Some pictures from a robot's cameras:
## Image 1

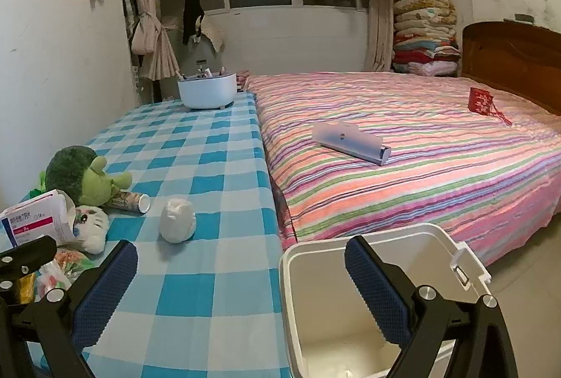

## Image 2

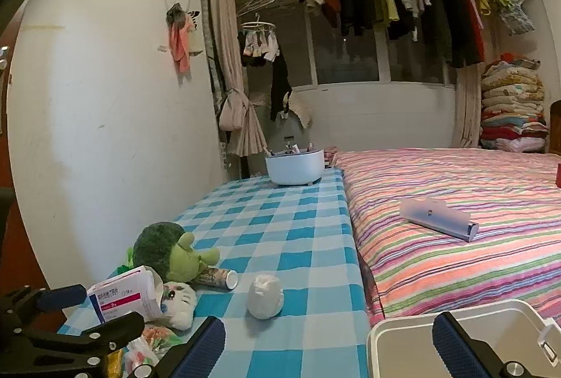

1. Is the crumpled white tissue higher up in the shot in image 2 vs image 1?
no
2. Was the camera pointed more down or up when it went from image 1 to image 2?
up
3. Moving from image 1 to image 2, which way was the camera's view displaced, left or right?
left
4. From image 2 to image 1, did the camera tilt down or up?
down
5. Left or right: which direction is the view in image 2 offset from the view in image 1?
left
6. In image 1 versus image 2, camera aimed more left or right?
right
